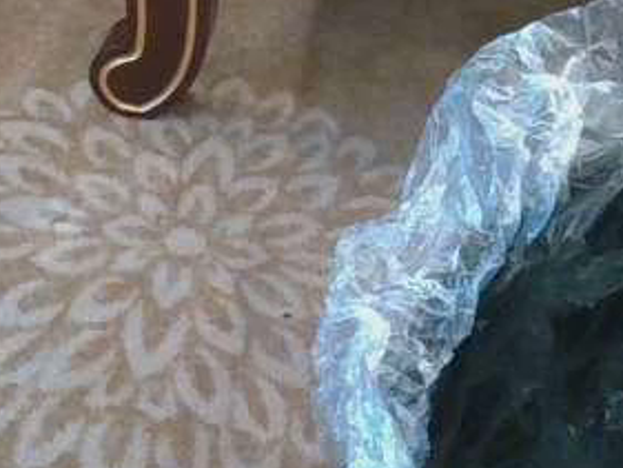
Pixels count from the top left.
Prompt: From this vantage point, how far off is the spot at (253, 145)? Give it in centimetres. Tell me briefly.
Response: The spot at (253, 145) is at a depth of 80 centimetres.

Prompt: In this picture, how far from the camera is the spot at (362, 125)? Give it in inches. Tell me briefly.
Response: Relative to the camera, the spot at (362, 125) sits at a depth of 33 inches.

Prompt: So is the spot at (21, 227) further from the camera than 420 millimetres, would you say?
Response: Yes.

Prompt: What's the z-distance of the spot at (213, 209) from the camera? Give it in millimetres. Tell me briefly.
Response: The spot at (213, 209) has a depth from the camera of 729 millimetres.

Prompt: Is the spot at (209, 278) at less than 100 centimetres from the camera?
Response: Yes.

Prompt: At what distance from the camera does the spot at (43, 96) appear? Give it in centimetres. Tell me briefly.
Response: From the viewpoint of this photo, the spot at (43, 96) is 80 centimetres away.

